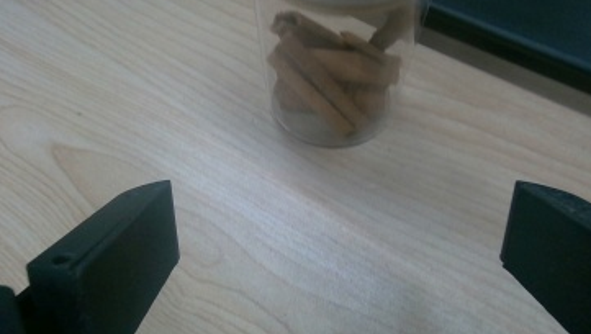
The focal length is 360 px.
What depth would a depth sensor at the camera report for the point at (x=491, y=146), in cm? Digits only.

15.3

Guess how far the cinnamon jar near (x=336, y=64) is from the lens. [cm] Digits only.

12.2

How far away does the point at (x=249, y=189) sit from the point where this was shot, in cm? Digits only.

14.8

Need depth of the point at (x=565, y=226) from the camera. [cm] Digits only.

6.6

Report the depth value at the point at (x=69, y=324). [cm] Digits only.

5.5

Which object, the point at (x=429, y=297) or the point at (x=138, y=277), has more distance to the camera?

point at (x=429, y=297)

So how far away from us is the point at (x=295, y=300) in this picture, in cm? Digits only.

12.6

